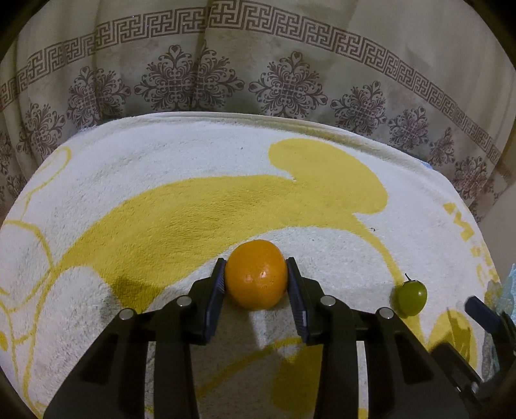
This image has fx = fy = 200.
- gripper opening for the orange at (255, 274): 1.4in
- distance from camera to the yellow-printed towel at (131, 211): 5.1in
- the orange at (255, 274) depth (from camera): 3.9in
